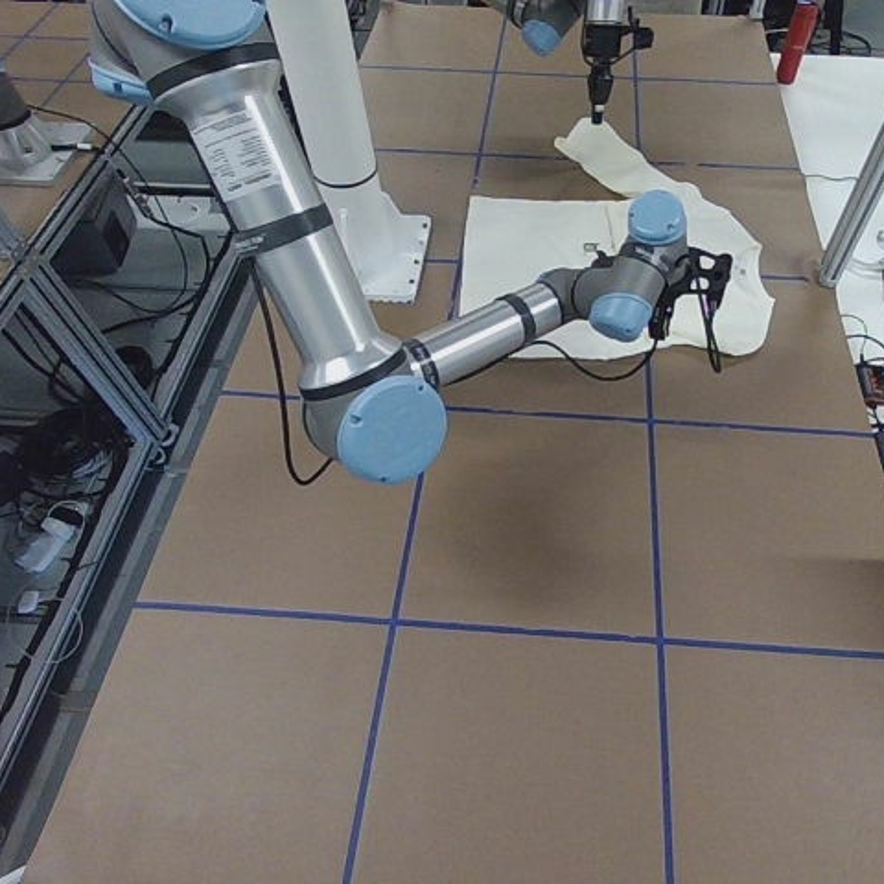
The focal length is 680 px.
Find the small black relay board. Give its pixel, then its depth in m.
(875, 380), 1.381 m
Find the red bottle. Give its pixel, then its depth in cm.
(802, 32), 198.1 cm
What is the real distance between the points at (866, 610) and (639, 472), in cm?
40.5
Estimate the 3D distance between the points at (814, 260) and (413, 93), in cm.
116.7
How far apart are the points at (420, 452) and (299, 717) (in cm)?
48.7
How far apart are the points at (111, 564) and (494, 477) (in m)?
1.443
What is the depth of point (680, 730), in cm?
93.7
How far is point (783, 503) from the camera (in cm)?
114.6
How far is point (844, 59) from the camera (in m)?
2.192
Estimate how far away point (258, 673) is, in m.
0.982
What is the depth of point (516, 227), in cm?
155.2
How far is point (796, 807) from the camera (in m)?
0.886
